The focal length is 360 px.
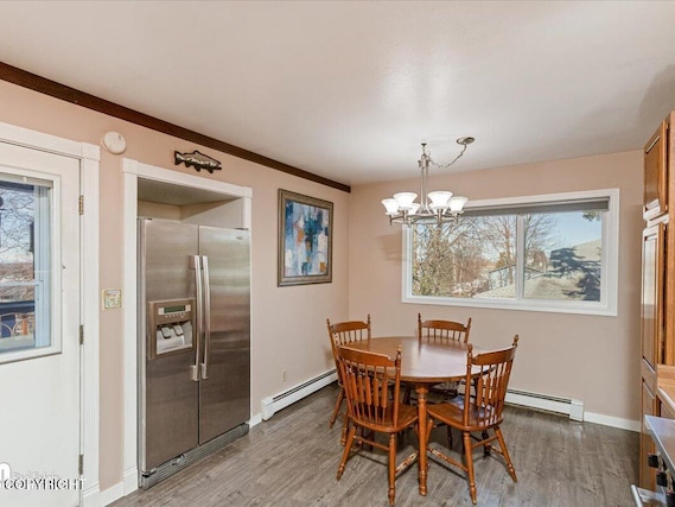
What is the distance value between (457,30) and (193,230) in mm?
2059

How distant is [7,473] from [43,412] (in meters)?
0.29

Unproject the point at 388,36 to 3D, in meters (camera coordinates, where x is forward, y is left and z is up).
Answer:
(1.57, -0.22, 0.94)

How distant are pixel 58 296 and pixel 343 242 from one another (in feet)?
10.1

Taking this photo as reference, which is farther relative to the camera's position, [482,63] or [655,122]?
[655,122]

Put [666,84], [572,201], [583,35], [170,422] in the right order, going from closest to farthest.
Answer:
[583,35] → [666,84] → [170,422] → [572,201]

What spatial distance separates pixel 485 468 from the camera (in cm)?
258

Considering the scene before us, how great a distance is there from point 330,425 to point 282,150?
2.48 meters

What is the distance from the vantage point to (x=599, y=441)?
298cm

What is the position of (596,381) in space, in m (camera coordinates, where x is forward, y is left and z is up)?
(3.34, -2.37, -1.18)

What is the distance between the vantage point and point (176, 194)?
3.05m

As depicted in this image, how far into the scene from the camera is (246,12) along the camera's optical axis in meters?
1.43

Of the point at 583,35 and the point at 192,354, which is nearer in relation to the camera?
the point at 583,35

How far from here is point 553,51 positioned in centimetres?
168

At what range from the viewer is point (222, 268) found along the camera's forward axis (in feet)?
9.39

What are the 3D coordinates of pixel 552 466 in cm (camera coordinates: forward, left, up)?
(262, -154, -153)

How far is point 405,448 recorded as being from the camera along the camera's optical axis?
2834 mm

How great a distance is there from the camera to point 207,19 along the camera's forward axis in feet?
4.83

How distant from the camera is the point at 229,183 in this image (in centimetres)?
306

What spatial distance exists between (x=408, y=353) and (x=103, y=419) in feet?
6.93

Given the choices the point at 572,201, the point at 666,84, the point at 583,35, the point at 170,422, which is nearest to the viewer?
the point at 583,35

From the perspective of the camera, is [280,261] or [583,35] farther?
[280,261]

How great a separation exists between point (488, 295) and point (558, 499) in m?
1.99
